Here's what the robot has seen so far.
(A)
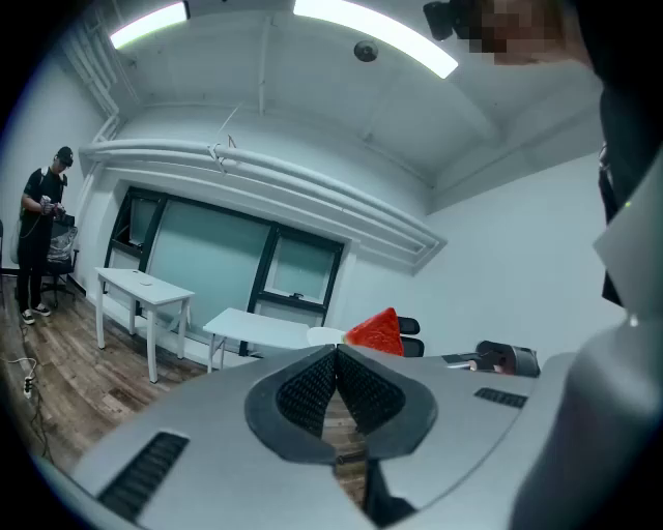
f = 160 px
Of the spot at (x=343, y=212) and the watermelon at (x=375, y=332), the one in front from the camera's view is the watermelon at (x=375, y=332).
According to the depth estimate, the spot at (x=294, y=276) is 1.9 metres from the camera.
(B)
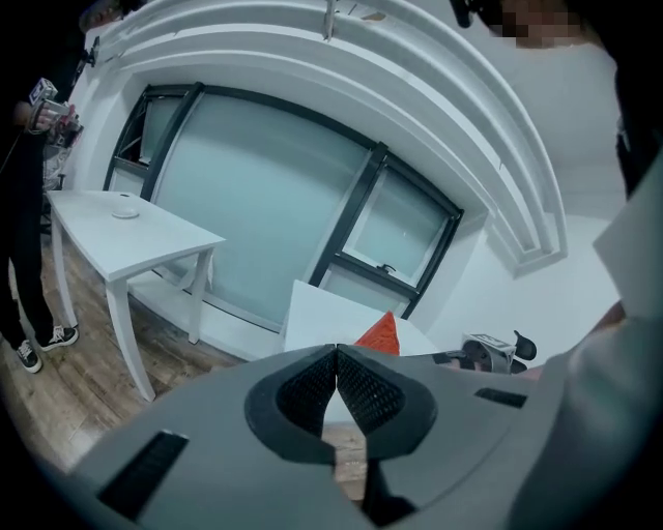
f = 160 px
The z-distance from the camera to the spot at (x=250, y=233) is 1.0 metres.
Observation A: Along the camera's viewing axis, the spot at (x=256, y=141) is 1.5 metres out.
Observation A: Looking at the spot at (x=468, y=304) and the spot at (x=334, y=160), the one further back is the spot at (x=334, y=160).
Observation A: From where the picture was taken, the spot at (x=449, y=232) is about 1.6 metres away.
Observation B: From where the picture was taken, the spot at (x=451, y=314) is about 1.0 metres away.
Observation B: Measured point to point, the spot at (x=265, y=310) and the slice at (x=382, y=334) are 1.2 metres apart.
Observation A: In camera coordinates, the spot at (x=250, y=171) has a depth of 1.2 metres.
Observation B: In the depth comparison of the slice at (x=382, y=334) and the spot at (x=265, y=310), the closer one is the slice at (x=382, y=334).
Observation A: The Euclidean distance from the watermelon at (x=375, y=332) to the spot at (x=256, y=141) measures 2.3 metres.
